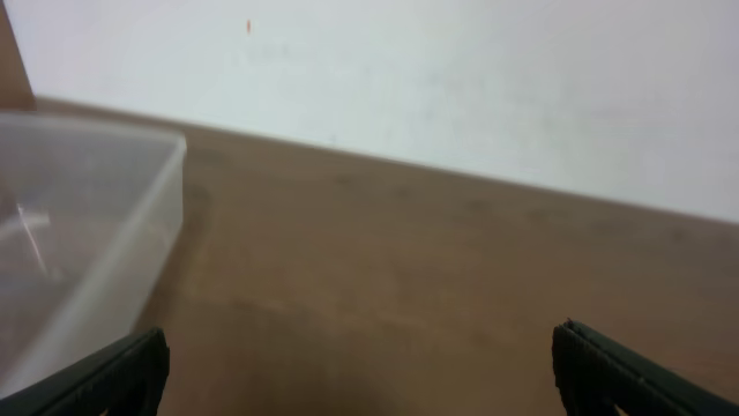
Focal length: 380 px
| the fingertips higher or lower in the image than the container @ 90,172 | lower |
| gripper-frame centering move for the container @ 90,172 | left 291 mm, down 63 mm |
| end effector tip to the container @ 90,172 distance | 415 mm |
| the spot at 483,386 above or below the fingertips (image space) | below |
